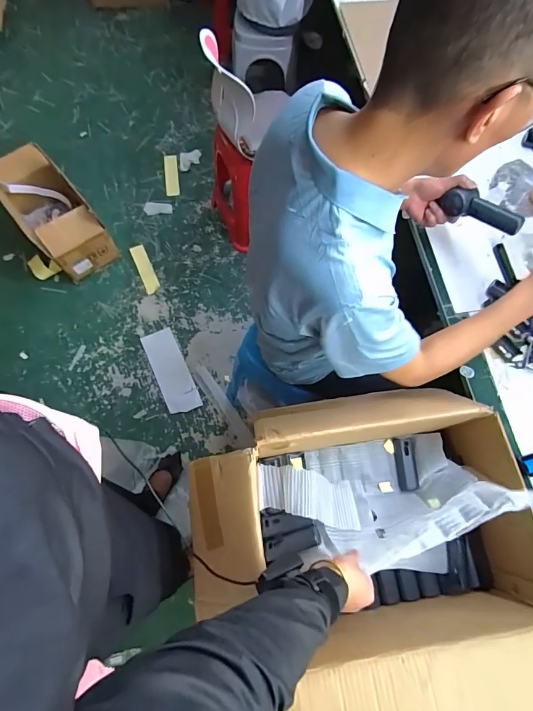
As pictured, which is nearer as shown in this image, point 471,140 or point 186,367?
point 471,140

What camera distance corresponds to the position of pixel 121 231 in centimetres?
175.5

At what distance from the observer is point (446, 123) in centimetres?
41.0

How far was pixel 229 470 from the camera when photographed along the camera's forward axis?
620 mm

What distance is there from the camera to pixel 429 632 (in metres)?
0.559

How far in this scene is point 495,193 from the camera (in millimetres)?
836

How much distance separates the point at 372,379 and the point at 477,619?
527 mm

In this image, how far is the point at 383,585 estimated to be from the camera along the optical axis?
2.396 feet

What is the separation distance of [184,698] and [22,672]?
0.127 metres

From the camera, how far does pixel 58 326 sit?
61.19 inches

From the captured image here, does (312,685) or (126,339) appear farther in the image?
(126,339)

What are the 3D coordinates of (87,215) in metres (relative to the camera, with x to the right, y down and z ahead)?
(-0.705, -0.550, 1.452)

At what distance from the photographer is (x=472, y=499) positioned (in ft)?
1.955

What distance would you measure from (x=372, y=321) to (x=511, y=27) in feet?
1.038

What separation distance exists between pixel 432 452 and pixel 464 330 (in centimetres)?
25.0

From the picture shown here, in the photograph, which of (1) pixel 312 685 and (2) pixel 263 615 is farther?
(1) pixel 312 685

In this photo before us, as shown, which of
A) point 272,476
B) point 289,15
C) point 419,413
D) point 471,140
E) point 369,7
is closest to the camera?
point 471,140

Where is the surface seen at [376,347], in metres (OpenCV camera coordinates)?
(0.169, -0.012, 0.565)

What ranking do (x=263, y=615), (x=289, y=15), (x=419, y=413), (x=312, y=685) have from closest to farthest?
1. (x=263, y=615)
2. (x=312, y=685)
3. (x=419, y=413)
4. (x=289, y=15)

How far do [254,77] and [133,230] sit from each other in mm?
1200

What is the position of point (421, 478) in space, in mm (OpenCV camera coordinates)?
(309, 246, 737)

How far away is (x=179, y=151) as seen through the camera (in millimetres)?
1948

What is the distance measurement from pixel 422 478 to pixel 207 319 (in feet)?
3.593
